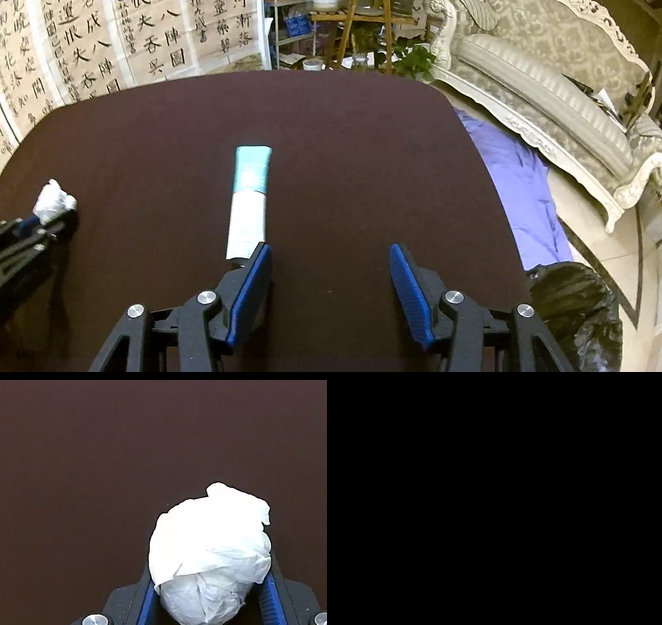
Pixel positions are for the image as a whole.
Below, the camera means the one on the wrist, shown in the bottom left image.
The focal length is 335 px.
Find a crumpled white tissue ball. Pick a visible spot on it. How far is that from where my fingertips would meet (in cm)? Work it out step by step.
Where the fingertips would meet: pixel (209, 565), depth ~ 13.1 cm
Crumpled white tissue ball: pixel (211, 562), depth ~ 9.4 cm
Ahead = object depth - fingertip depth = 9.4 - 13.1 = -3.7 cm
Right of the fingertips ~ 0.1 cm
Down from the fingertips ~ -1.0 cm
Total distance = sqrt(ahead**2 + right**2 + down**2) = sqrt((-3.7)**2 + 0.1**2 + (-1.0)**2) = 3.8 cm
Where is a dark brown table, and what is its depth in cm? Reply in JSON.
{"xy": [150, 415], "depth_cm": 18.4}
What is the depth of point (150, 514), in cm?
14.2
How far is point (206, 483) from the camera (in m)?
0.152
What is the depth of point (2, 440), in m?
0.178
